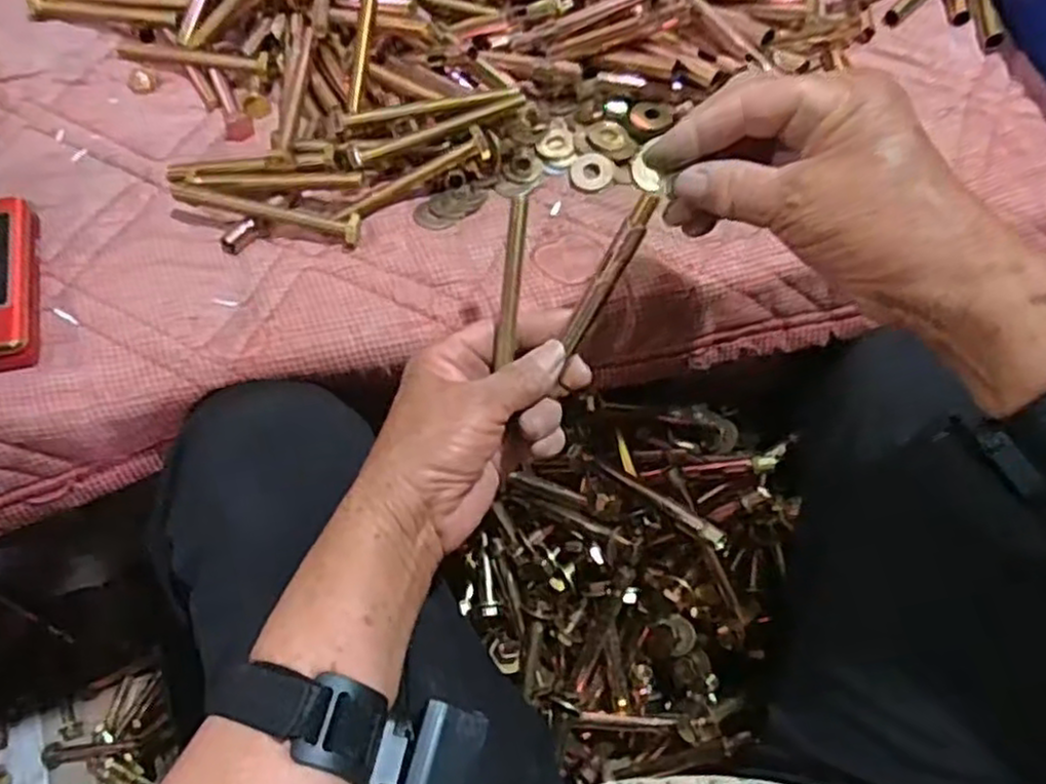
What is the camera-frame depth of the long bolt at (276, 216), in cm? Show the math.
Edges: (169, 185), (360, 233)
Actual size across the line of sight: about 11.3 cm
Apparent size = sqrt((360 - 169)^2 + (233 - 185)^2) = 197 px
Focal length: about 750 px
Distance from the camera = focal length * actual size / apparent size = 750 * 11.3 / 197 = 43.0 cm
